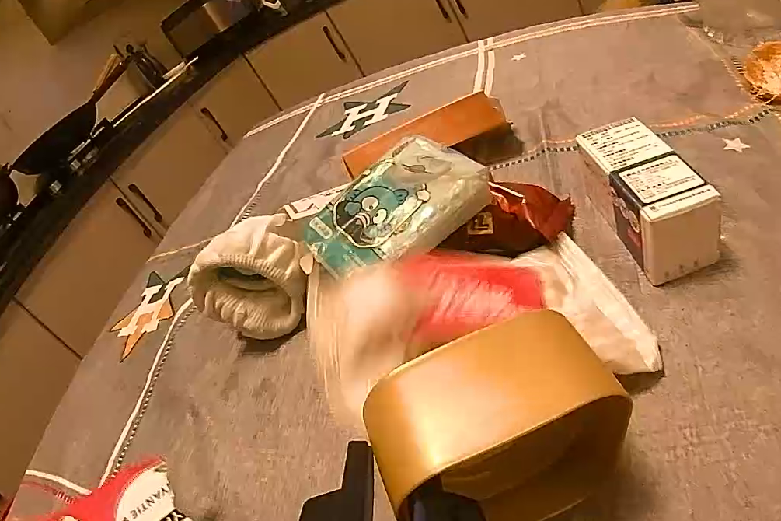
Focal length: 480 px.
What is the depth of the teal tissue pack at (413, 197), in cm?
21.0
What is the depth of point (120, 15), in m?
1.49
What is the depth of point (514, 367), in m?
0.10
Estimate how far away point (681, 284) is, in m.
0.17
